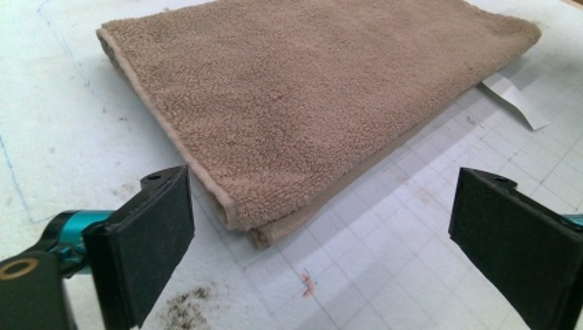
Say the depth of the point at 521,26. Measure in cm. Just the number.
28.8
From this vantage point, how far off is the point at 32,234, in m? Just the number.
0.139
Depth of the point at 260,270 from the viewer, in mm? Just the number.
144
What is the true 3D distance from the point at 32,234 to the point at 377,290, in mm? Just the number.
167
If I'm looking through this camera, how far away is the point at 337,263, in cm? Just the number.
15.1
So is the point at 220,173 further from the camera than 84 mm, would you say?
yes
